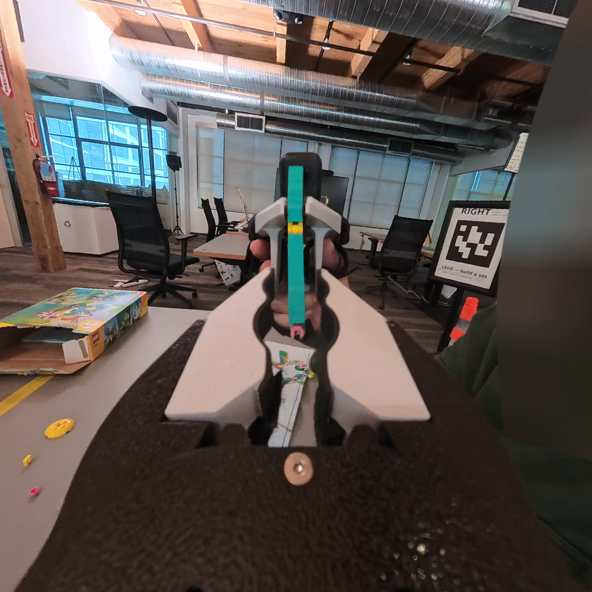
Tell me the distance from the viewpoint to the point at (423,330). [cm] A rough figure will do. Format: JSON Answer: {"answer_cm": 257}
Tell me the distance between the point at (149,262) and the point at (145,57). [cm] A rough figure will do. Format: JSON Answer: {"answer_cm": 366}
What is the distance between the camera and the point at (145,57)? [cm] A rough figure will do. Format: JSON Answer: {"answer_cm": 362}
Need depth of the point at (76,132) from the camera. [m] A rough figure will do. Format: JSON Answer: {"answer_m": 4.49}
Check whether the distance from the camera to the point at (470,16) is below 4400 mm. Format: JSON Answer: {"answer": true}
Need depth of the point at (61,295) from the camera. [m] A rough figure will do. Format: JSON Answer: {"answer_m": 0.63}
